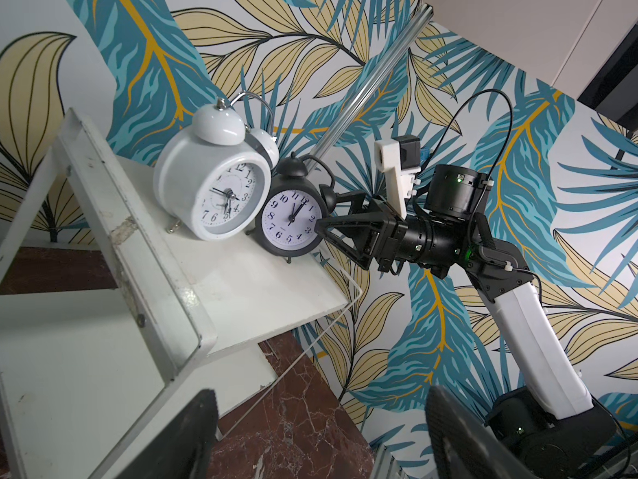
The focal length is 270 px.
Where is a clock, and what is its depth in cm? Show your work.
Position in the image: (217, 160)
Edge pixels: (171, 232), (250, 127)
Apparent span = sqrt((250 - 171)**2 + (232 - 127)**2) = 131 px
Actual span ~ 10.3 cm
Depth = focal length * actual span / apparent span = 270 * 10.3 / 131 = 21.2 cm
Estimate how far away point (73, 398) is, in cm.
24.5
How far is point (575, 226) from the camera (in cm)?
63.2
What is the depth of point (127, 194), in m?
0.17
